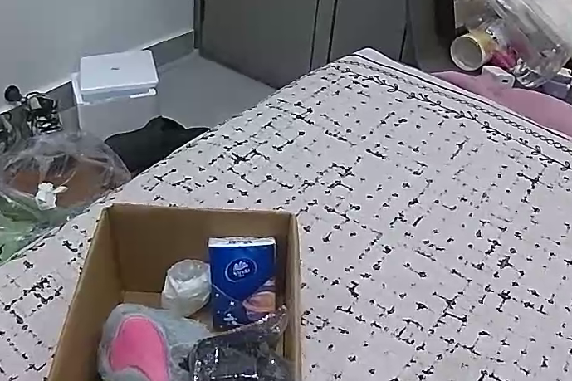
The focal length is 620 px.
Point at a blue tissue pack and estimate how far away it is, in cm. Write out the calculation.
Location: (242, 266)
Edges: (211, 283), (275, 283)
Size in pixels = 275 - 211 = 64 px
Actual size ≈ 4.9 cm
Depth = focal length * actual size / size in pixels = 620 * 4.9 / 64 = 47.5 cm
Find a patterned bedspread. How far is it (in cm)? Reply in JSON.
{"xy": [472, 254], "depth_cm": 57.9}
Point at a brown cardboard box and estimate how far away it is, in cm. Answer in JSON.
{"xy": [136, 239], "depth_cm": 48.4}
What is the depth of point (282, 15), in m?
1.578
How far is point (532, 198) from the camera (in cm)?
64.5
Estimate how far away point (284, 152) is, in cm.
67.4
